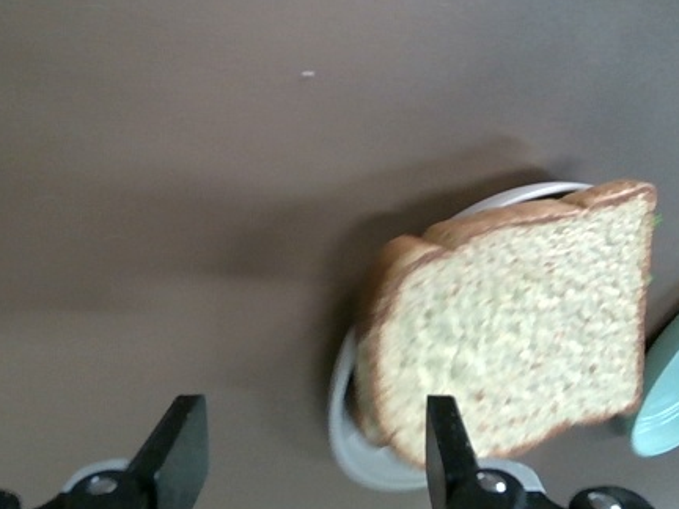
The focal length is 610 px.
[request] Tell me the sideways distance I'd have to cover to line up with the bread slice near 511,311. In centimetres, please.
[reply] Roughly 8.1 centimetres right.
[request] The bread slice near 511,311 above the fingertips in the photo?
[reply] Yes.
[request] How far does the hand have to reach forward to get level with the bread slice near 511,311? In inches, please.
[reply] I'd say 4.3 inches.
